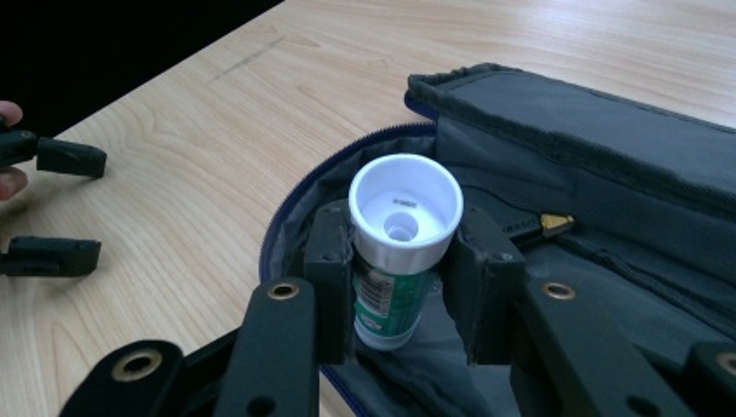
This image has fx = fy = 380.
Judging from the image, how far is the open dark fabric zip case near (608, 174) from point (696, 219)? No need to be exact. Answer in a sentence.
A straight line from the open dark fabric zip case near (608, 174) to point (696, 219) would be 3 cm long.
Need the camera-distance difference: the open dark fabric zip case near (608, 174) minus the white cap near (400, 252). No need to be exact. Answer in a sentence.
Relative to the camera, the open dark fabric zip case near (608, 174) is deeper than the white cap near (400, 252) by 7 cm.
Where along the depth axis is point (287, 287), counting from the camera? No need to be exact. Tell me briefly.
The z-distance from the camera to point (287, 287) is 7 cm.
What's the distance to point (61, 146) from the camera position? No need to be exact. Answer in a sentence.
The distance from the camera to point (61, 146) comes out to 27 cm.
How much extra depth does point (563, 120) have over point (696, 219)? No need to be exact. Tell me briefly.
Relative to point (696, 219), point (563, 120) is further back by 4 cm.
